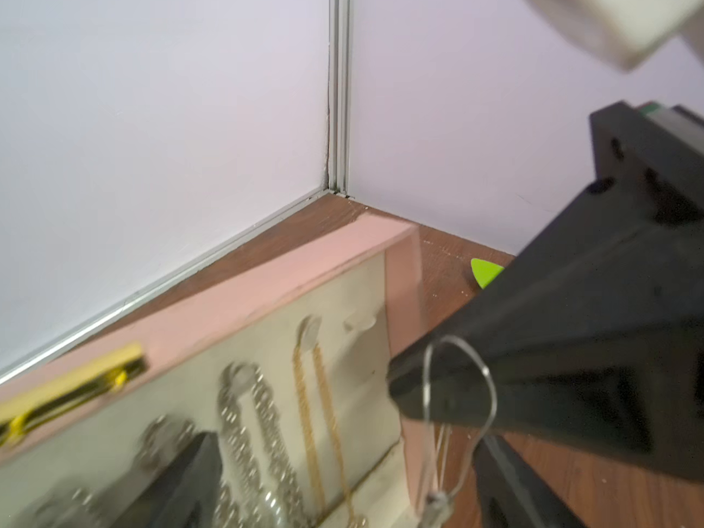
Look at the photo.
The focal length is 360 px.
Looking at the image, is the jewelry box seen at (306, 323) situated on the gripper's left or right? left
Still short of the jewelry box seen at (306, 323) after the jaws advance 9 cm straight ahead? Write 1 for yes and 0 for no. 0
